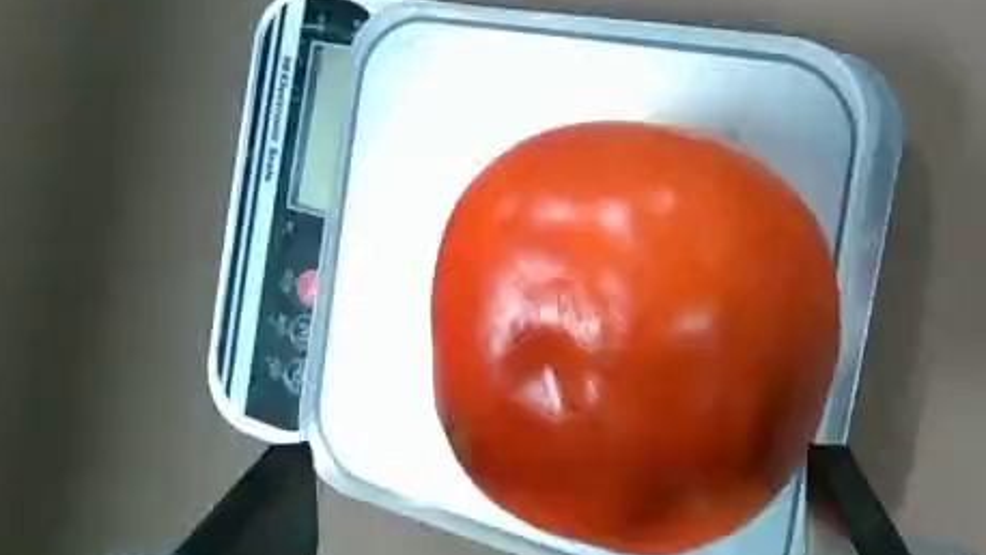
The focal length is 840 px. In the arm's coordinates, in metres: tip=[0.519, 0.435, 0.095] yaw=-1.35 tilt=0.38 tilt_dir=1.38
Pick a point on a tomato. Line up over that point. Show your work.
Tomato: at (636, 291)
Going straight down, the gripper lands at: (566, 452)
Offset right in the picture ~ 0.016 m
Offset up in the picture ~ 0.031 m
Picture right, in the arm's axes = (cos(yaw), sin(yaw)) = (cos(-1.35), sin(-1.35)) = (0.219, -0.976)
Picture up, in the arm's axes = (-sin(yaw), cos(yaw)) = (0.976, 0.219)
Move = offset right * picture right + offset up * picture up = 0.016 * (0.219, -0.976) + 0.031 * (0.976, 0.219) = (0.034, -0.009) m
New position = tip + move = (0.519, 0.435) + (0.034, -0.009) = (0.553, 0.426) m
Distance to move = sqrt(0.034**2 + (-0.009)**2) = 0.035 m
Lined up to begin with (within 0.02 m)? 0.035 >= 0.02, so no
